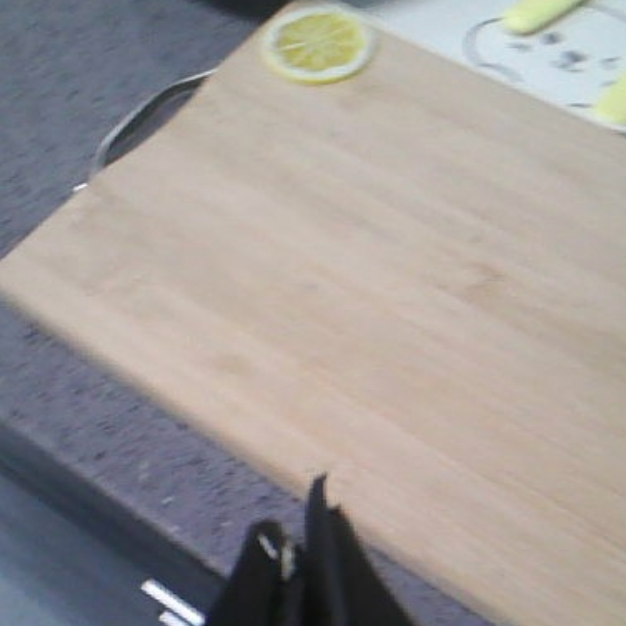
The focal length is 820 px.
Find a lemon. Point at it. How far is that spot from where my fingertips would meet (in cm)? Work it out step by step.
Where the fingertips would meet: pixel (307, 581), depth ≈ 11.7 cm
Lemon: pixel (315, 44), depth ≈ 43.8 cm
Ahead = object depth − fingertip depth = 43.8 − 11.7 = 32.1 cm
Right of the fingertips ≈ 1.3 cm
Down from the fingertips ≈ -19.8 cm
Total distance = √(ahead² + right² + down²) = √(32.1² + 1.3² + (-19.8)²) = 37.7 cm
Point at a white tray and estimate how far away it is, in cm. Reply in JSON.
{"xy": [563, 64], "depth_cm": 45.4}
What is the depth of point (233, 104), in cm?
42.1
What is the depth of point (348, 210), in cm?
38.3
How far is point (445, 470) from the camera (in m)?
0.31
